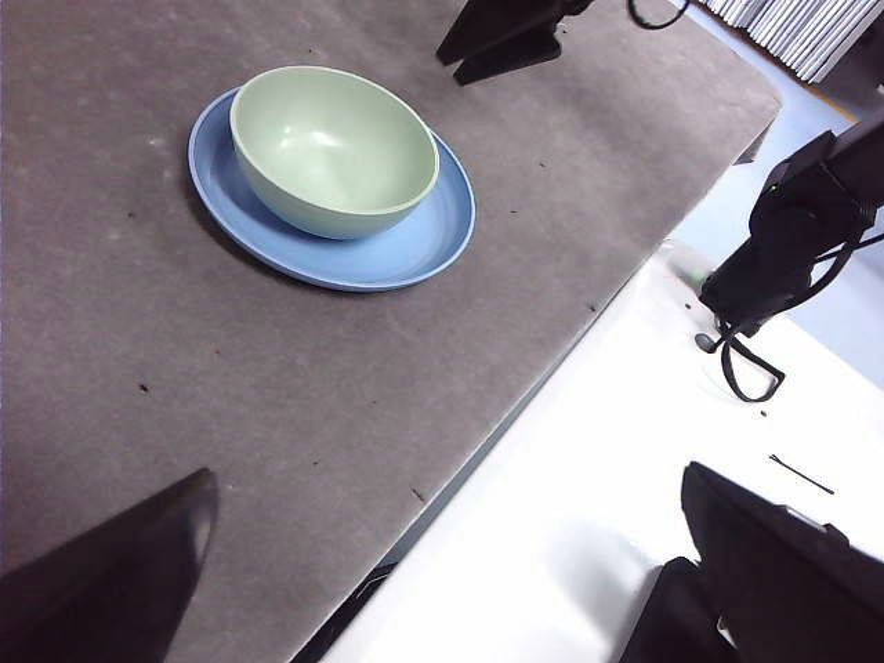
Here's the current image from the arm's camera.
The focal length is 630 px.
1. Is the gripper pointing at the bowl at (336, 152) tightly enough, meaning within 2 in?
no
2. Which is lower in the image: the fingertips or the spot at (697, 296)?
the fingertips
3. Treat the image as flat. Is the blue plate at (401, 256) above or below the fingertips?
above
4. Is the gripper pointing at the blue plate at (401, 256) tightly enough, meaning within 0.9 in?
no
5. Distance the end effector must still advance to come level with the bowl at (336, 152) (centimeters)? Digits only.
38.3
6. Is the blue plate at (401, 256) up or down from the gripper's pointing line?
down
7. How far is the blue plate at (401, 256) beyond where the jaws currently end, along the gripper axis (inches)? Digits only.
13.3
